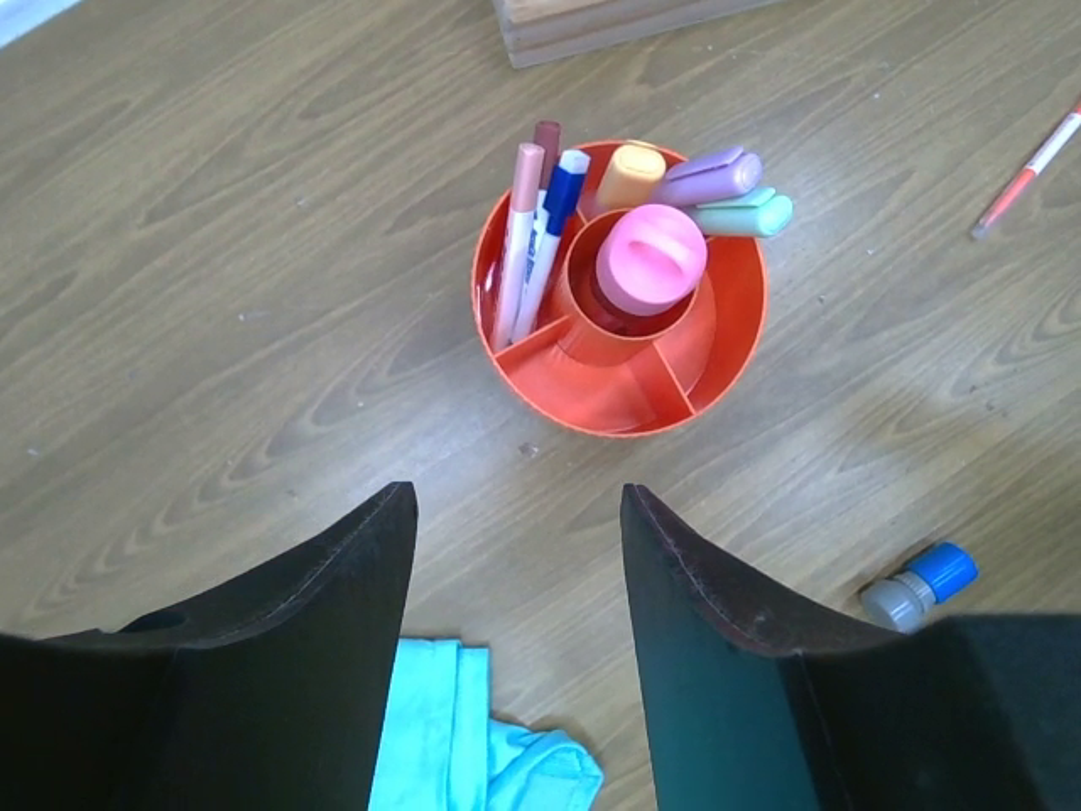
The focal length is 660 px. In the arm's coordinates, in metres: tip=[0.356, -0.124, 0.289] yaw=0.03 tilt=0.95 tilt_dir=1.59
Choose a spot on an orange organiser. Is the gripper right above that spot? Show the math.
Orange organiser: at (598, 381)
Spot straight below the gripper: (525, 475)
Error right in the picture ≈ 0.044 m
Error up in the picture ≈ 0.058 m
Picture right, in the arm's axes = (cos(yaw), sin(yaw)) = (cos(0.03), sin(0.03)) = (1.000, 0.030)
Picture up, in the arm's axes = (-sin(yaw), cos(yaw)) = (-0.030, 1.000)
Move = error right × picture right + error up × picture up = 0.044 × (1.000, 0.030) + 0.058 × (-0.030, 1.000) = (0.042, 0.059) m
New position = tip + move = (0.356, -0.124) + (0.042, 0.059) = (0.398, -0.065) m
Distance to move = √(0.042² + 0.059²) = 0.072 m
Lined up (within 0.02 m)? 0.072 ≥ 0.02, so no
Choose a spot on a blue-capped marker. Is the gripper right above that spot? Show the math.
Blue-capped marker: at (568, 176)
Spot straight below the gripper: (525, 475)
Error right in the picture ≈ 0.020 m
Error up in the picture ≈ 0.142 m
Picture right, in the arm's axes = (cos(yaw), sin(yaw)) = (cos(0.03), sin(0.03)) = (1.000, 0.030)
Picture up, in the arm's axes = (-sin(yaw), cos(yaw)) = (-0.030, 1.000)
Move = error right × picture right + error up × picture up = 0.020 × (1.000, 0.030) + 0.142 × (-0.030, 1.000) = (0.016, 0.143) m
New position = tip + move = (0.356, -0.124) + (0.016, 0.143) = (0.372, 0.019) m
Distance to move = √(0.016² + 0.143²) = 0.144 m
Lined up (within 0.02 m)? 0.144 ≥ 0.02, so no
